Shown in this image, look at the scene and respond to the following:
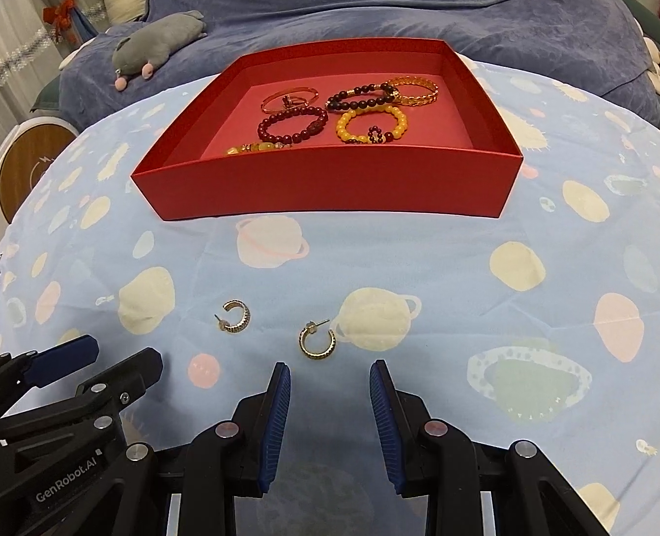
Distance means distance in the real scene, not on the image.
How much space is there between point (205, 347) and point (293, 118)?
8.66 inches

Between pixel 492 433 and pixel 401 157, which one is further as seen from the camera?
pixel 401 157

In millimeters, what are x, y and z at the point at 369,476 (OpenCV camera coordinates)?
(17, 87, 105)

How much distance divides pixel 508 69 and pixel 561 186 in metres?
0.279

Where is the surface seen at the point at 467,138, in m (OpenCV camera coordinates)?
(0.110, -0.107, 0.214)

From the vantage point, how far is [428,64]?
0.925ft

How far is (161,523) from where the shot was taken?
4.6 cm

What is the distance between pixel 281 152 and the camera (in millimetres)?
150

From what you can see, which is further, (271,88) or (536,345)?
(271,88)

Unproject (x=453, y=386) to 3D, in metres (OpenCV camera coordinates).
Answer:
(0.056, 0.052, 0.121)

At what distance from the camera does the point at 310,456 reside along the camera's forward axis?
0.113 metres

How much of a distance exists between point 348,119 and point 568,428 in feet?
0.882

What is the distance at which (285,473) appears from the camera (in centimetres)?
11.0

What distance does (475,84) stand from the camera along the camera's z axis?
184 mm

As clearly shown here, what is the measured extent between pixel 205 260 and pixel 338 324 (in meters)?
0.095

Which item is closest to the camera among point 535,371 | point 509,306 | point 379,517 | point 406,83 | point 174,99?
point 379,517

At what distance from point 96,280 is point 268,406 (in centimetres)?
20.3

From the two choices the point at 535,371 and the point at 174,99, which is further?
the point at 174,99

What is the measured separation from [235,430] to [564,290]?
0.175 meters

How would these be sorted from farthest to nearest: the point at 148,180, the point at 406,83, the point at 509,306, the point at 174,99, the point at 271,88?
the point at 174,99 → the point at 271,88 → the point at 406,83 → the point at 148,180 → the point at 509,306

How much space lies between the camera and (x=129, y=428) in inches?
5.00

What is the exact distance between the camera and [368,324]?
0.144 metres

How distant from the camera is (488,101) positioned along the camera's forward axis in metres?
0.164
